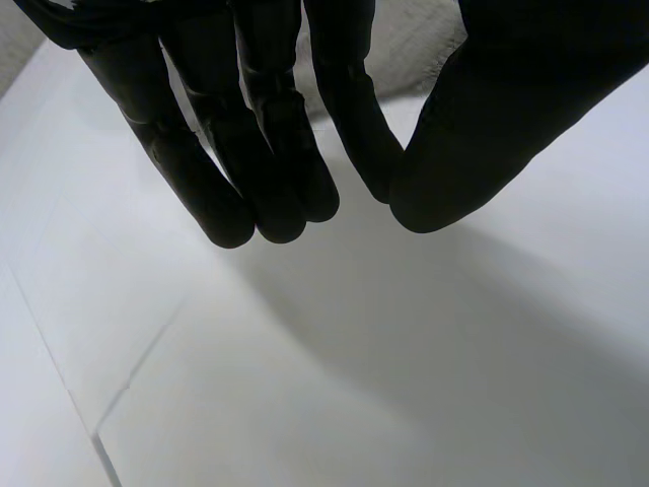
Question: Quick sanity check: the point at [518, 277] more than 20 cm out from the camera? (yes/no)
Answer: No

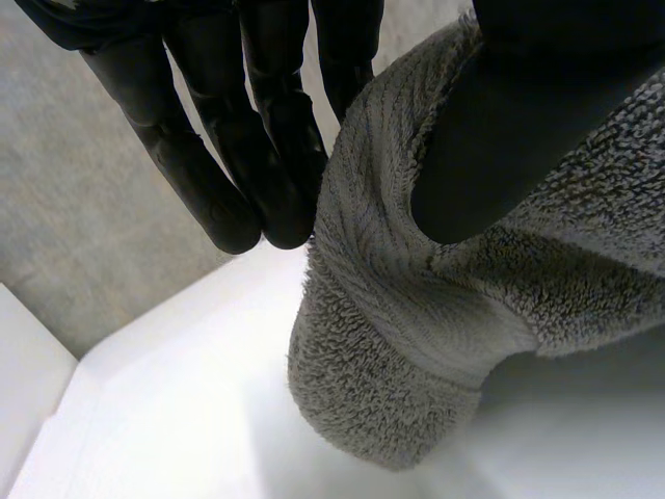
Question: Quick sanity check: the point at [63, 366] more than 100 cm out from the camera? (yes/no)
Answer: No

